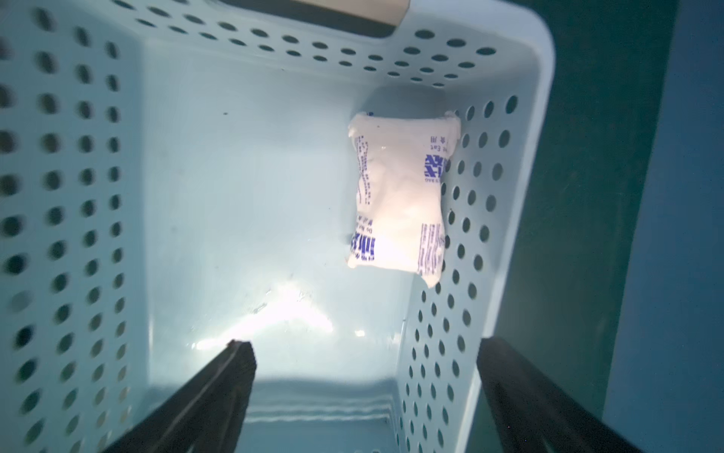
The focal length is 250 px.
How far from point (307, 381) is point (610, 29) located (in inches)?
14.15

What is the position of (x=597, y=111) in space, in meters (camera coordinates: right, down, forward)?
(0.197, -0.081, 0.211)

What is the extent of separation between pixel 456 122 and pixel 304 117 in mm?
99

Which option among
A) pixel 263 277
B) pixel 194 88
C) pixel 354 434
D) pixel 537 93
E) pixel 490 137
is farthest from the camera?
pixel 354 434

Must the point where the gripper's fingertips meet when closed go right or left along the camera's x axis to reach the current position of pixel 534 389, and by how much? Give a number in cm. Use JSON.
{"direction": "right", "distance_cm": 4.0}

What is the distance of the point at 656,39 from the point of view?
0.207 m

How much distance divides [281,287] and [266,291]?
0.011 meters

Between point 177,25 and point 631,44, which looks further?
point 631,44

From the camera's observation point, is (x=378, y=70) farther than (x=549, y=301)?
No

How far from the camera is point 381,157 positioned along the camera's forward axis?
152mm

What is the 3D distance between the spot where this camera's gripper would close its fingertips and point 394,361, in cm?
14.4

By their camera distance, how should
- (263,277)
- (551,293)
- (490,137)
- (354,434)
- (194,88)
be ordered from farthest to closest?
(551,293) > (354,434) > (263,277) > (194,88) > (490,137)

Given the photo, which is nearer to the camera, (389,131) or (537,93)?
(537,93)

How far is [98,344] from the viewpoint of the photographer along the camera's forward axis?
14.9cm

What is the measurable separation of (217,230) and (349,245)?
9.4 centimetres

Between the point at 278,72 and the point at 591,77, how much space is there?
0.799 ft

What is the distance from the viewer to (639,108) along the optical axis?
8.54 inches

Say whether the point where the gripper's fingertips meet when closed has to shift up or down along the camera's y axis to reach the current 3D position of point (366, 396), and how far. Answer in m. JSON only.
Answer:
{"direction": "down", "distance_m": 0.097}

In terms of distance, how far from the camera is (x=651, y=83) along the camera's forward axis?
214 mm

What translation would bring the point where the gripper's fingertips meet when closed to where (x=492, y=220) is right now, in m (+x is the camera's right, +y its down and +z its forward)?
(0.068, -0.048, 0.038)

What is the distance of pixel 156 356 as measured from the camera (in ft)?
0.611

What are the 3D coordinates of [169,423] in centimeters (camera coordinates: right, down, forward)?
(-4.7, 4.8, 6.3)

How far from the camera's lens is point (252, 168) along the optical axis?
174 millimetres

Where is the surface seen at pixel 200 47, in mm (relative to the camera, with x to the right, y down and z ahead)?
(-99, -95, 155)

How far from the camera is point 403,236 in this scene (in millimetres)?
156

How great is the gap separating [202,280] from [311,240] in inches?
3.21

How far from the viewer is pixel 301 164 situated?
0.179 meters
